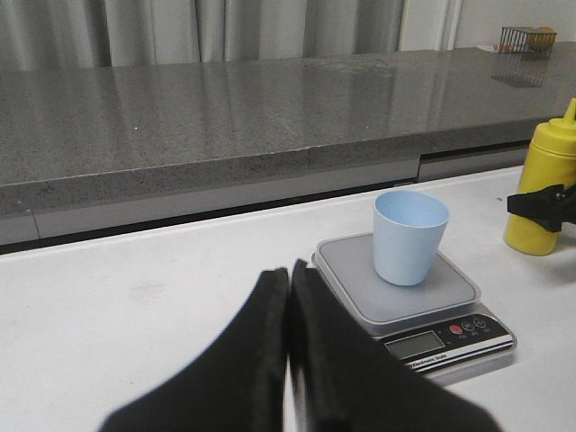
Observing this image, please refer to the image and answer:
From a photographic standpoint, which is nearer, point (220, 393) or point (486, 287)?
point (220, 393)

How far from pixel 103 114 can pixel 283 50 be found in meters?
0.616

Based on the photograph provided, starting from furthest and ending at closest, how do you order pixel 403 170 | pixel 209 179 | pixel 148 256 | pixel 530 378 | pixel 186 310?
1. pixel 403 170
2. pixel 209 179
3. pixel 148 256
4. pixel 186 310
5. pixel 530 378

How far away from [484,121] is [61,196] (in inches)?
26.53

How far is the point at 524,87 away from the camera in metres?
0.975

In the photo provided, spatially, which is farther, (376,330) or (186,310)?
(186,310)

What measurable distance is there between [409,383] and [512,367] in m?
0.433

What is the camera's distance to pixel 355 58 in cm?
122.3

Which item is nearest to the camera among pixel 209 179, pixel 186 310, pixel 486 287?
pixel 186 310

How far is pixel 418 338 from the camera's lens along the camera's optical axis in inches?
16.96

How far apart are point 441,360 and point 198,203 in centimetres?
38.6

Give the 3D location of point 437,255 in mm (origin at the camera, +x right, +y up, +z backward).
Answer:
(175, -69, -521)

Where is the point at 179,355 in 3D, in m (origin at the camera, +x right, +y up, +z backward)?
(-0.107, -0.156, -0.435)

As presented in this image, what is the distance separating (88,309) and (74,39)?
77.6 cm

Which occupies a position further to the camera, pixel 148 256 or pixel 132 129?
pixel 132 129

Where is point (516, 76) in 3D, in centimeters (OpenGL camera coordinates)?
(54.5, 28.8, -106.6)

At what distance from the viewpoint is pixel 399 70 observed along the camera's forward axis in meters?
1.110

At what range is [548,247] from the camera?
22.77 inches

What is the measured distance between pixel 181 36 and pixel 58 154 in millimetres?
583

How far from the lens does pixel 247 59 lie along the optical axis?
121.6cm

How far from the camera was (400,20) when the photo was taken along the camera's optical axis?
128.8 centimetres

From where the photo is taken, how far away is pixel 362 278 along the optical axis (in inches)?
19.07

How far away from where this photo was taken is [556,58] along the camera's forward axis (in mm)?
1256
